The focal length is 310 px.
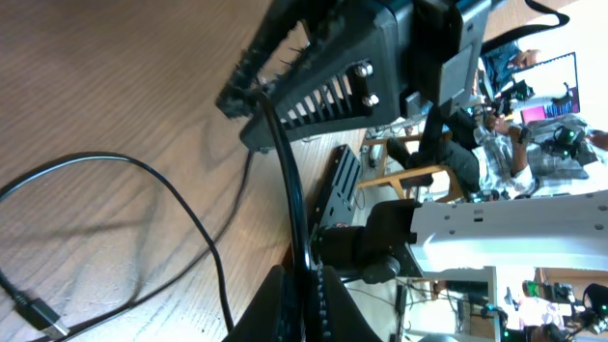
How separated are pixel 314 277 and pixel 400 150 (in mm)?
2174

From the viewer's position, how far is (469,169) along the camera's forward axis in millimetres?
1717

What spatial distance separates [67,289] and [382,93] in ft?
0.865

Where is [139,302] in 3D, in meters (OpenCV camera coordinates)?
(-0.144, 0.115, 0.271)

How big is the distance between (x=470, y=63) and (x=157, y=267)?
0.958 ft

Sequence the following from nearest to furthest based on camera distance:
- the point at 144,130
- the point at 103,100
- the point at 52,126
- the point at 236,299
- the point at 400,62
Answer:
1. the point at 400,62
2. the point at 52,126
3. the point at 103,100
4. the point at 144,130
5. the point at 236,299

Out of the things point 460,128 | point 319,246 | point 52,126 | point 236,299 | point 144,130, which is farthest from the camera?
point 460,128

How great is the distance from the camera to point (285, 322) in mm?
70

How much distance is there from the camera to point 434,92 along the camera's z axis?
14.0 cm

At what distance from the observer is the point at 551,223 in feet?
0.878

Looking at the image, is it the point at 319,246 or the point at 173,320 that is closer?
the point at 173,320

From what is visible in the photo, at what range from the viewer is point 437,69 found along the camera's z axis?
0.130 meters

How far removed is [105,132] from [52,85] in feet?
0.167

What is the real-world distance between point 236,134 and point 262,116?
0.263m

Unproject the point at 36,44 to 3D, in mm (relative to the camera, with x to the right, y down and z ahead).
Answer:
(-212, -100, 246)

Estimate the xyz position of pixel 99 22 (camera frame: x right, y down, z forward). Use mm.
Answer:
(-188, -136, 286)

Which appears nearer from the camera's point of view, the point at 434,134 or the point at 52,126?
the point at 52,126

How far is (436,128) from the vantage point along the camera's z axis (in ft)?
6.392

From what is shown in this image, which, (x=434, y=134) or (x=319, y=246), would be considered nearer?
(x=319, y=246)

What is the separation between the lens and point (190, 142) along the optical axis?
0.340 m

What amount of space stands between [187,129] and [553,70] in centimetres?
315.7

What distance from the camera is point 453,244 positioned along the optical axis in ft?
1.018

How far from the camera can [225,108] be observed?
0.538ft
